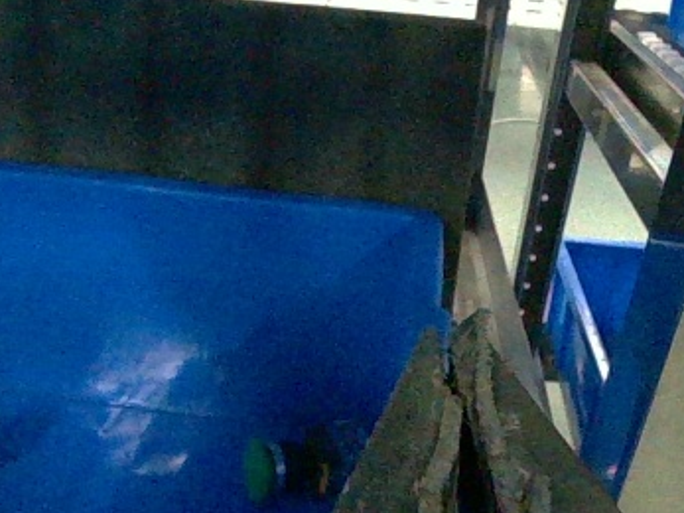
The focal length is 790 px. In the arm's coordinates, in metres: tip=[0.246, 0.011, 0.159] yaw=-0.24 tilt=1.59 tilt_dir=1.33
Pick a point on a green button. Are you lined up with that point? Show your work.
Green button: at (282, 468)
Where the gripper would land if lowered vertically: (450, 348)
Offset right in the image: about -0.053 m
Offset up in the image: about 0.242 m, ignoring height (the point only appears below the landing spot because of the viewpoint)
Image right, in the arm's axes = (cos(yaw), sin(yaw)) = (cos(-0.24), sin(-0.24)) = (0.971, -0.238)
Image up, in the arm's axes = (-sin(yaw), cos(yaw)) = (0.238, 0.971)
Move = offset right * image right + offset up * image up = -0.053 * (0.971, -0.238) + 0.242 * (0.238, 0.971) = (0.006, 0.248) m
Goal = tip + move = (0.246, 0.011) + (0.006, 0.248) = (0.252, 0.259) m
Length of the move = sqrt(0.006^2 + 0.248^2) = 0.248 m
Lined up (within 0.02 m)? 0.248 >= 0.02, so no
